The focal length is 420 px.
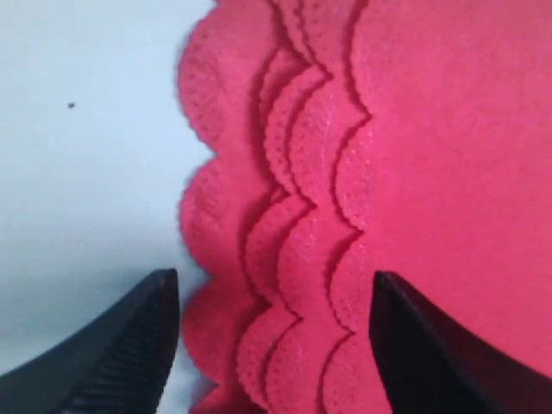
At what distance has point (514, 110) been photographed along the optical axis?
136 mm

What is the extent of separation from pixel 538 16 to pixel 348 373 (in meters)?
0.127

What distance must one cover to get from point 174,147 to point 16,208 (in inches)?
1.64

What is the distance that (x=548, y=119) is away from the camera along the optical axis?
0.461 feet

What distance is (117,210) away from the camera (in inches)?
4.51

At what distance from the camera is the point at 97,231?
11.5cm

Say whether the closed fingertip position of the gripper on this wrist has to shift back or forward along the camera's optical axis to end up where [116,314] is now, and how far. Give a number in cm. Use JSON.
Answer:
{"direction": "back", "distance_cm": 3.0}

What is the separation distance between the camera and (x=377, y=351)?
114mm

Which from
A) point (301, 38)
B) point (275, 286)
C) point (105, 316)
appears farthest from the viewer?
point (275, 286)

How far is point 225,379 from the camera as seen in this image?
0.137 m

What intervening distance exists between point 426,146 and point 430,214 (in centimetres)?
2.3

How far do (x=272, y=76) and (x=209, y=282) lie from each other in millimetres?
63

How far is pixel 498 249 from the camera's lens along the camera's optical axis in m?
0.151

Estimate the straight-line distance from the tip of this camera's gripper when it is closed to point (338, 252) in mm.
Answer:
26

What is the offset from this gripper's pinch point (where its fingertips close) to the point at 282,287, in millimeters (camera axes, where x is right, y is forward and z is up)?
(1, 11, 1)

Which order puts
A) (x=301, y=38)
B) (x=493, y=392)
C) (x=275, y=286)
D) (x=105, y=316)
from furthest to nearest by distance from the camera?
(x=275, y=286)
(x=301, y=38)
(x=105, y=316)
(x=493, y=392)

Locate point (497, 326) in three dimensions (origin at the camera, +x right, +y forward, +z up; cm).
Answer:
(8.4, 16.1, -5.2)

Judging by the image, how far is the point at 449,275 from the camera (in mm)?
149

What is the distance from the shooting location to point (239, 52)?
4.27 inches

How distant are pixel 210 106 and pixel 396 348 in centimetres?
7.5

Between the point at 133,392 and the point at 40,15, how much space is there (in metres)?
0.084

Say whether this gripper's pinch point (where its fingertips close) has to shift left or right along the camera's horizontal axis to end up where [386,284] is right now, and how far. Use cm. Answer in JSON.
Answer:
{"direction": "right", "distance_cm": 2.7}

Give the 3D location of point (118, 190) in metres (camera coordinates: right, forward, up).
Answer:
(-0.041, 0.113, -0.001)

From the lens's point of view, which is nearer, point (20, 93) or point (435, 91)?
point (20, 93)

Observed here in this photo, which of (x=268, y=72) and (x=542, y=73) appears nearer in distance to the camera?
(x=268, y=72)

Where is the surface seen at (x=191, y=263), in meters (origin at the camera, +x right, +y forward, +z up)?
(-0.024, 0.125, -0.022)

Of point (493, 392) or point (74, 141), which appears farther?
point (74, 141)
